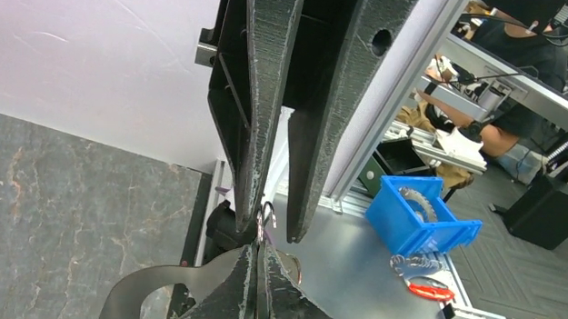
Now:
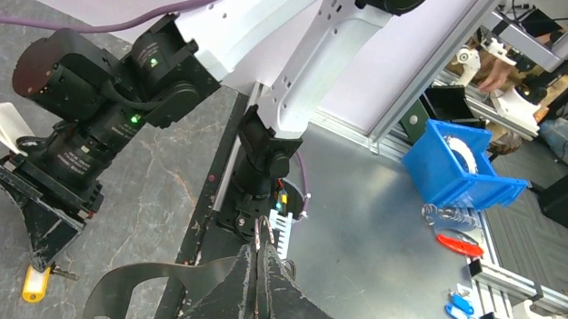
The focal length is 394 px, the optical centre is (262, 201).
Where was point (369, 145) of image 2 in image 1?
[332, 205]
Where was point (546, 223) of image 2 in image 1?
[515, 242]
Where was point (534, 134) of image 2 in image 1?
[483, 168]
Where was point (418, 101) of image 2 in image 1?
[372, 157]
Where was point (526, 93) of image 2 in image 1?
[470, 130]
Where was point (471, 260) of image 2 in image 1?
[444, 304]
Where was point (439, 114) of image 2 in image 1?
[392, 165]
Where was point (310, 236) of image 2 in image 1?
hidden
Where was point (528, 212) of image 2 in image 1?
[496, 234]
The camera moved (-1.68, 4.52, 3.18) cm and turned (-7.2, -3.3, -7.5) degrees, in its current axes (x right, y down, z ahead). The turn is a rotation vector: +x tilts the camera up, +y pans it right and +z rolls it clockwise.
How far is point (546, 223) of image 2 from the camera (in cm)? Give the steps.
Match in image 1: (515, 242)
Lens distortion: small
Without the rotation = (515, 242) rotated by (7.2, 3.3, 7.5) degrees = (541, 228)
Shift in x = 541 − 546 = -5 px, too small to triangulate
Estimated depth ≈ 273.2 cm
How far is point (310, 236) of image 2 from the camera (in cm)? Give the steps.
Match in image 1: hidden, so can't triangulate
Estimated depth ≈ 64.8 cm
